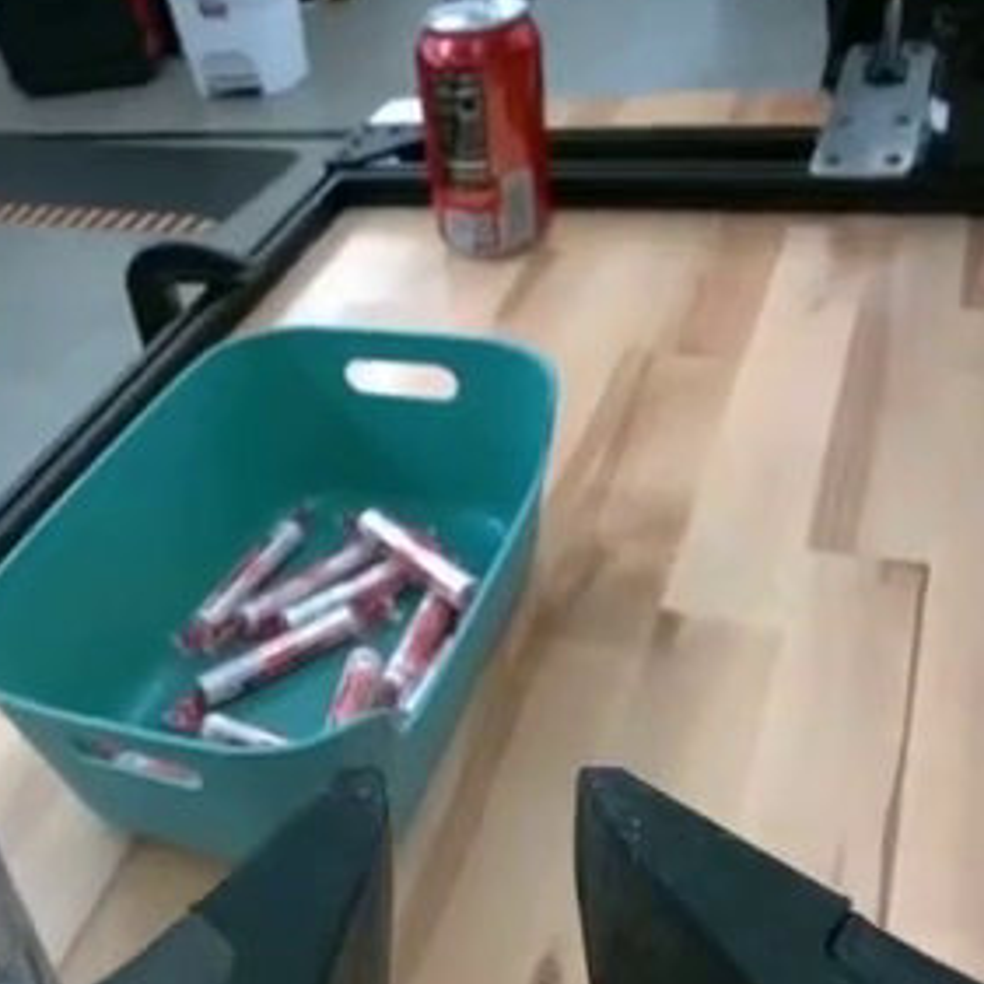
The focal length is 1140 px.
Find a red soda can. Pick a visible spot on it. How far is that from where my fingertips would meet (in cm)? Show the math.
Where the fingertips would meet: pixel (486, 814), depth ≈ 11.0 cm
Red soda can: pixel (474, 117), depth ≈ 58.0 cm
Forward = object depth - fingertip depth = 58.0 - 11.0 = 47.0 cm
Right of the fingertips ≈ 3.8 cm
Down from the fingertips ≈ -27.5 cm
Total distance = sqrt(forward^2 + right^2 + down^2) = sqrt(47.0^2 + 3.8^2 + (-27.5)^2) = 54.6 cm
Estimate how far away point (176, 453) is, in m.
0.43
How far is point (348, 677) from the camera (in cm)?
39.1
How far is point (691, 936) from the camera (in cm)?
7.5
